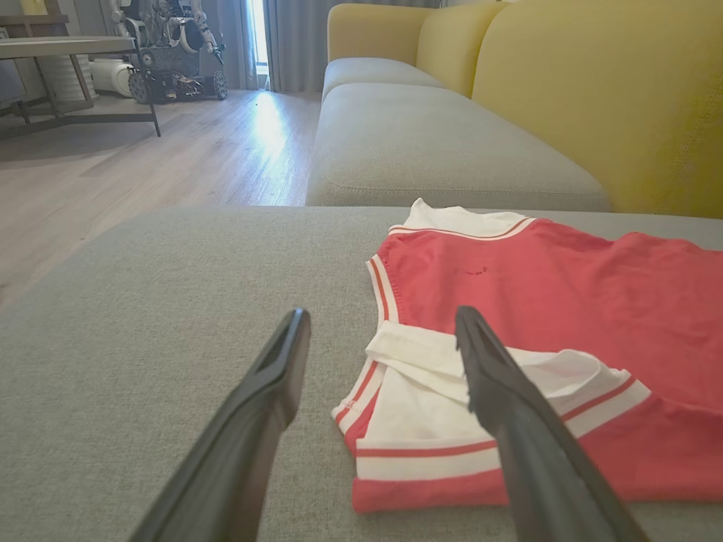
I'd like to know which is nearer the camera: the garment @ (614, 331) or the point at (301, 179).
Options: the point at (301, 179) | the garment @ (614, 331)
the garment @ (614, 331)
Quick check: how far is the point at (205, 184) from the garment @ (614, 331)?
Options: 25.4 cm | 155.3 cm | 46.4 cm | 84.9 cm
155.3 cm
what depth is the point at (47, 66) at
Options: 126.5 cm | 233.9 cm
233.9 cm
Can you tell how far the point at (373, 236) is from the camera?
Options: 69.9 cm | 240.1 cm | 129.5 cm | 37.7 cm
37.7 cm
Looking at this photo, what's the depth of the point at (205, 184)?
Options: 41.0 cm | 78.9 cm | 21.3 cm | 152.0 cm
152.0 cm
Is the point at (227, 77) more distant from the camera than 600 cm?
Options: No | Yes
No
